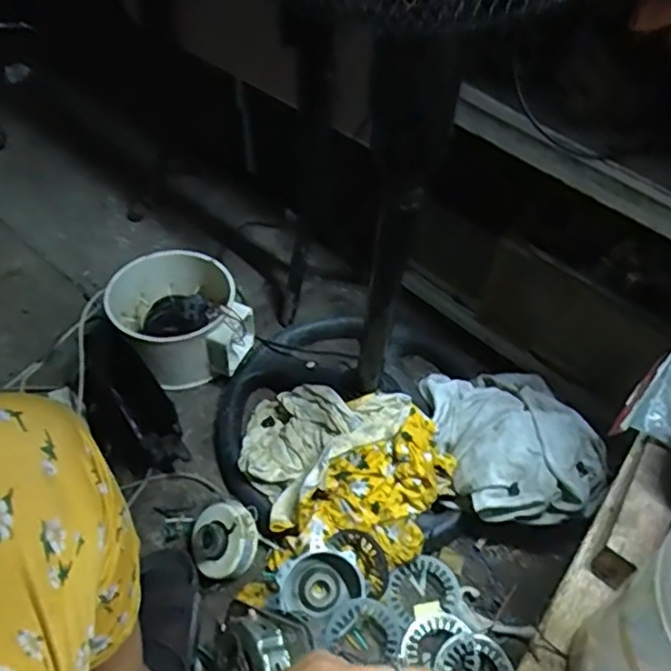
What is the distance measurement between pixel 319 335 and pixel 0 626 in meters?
0.749

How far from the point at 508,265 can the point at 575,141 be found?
0.751 ft

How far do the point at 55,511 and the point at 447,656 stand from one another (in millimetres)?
548

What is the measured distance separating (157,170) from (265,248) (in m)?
0.313

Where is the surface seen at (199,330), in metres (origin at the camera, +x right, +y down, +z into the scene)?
(-0.204, -0.008, 0.978)

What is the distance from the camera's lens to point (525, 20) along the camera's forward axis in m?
0.747

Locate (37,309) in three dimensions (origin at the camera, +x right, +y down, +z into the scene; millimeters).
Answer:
(-520, -45, 1136)

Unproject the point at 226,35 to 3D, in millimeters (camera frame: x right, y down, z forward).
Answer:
(-202, -559, 1211)

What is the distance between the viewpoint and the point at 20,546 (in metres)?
0.413

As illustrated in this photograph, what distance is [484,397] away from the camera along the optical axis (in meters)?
0.937

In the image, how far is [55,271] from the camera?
1192 millimetres

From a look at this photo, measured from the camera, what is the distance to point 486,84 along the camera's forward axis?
0.801 m

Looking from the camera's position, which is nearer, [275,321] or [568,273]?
[568,273]

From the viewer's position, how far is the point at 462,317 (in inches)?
45.20

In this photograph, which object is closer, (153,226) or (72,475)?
(72,475)

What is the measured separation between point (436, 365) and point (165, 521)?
518 millimetres

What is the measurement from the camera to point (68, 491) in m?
0.439

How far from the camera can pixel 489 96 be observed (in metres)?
0.806

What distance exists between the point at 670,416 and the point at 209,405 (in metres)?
0.670

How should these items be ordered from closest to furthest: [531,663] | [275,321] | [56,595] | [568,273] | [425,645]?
[56,595] → [531,663] → [425,645] → [568,273] → [275,321]

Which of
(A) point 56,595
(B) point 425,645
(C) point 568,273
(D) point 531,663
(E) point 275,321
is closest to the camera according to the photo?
(A) point 56,595

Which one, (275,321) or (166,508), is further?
(275,321)

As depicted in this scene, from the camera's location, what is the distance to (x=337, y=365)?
1003mm
